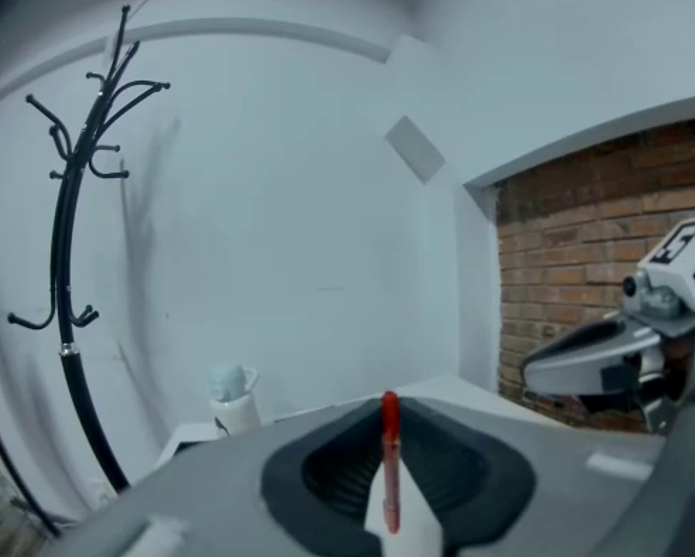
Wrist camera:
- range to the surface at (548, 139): 34 cm
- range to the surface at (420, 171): 76 cm
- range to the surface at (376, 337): 68 cm
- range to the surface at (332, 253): 66 cm
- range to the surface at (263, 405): 56 cm
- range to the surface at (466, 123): 58 cm
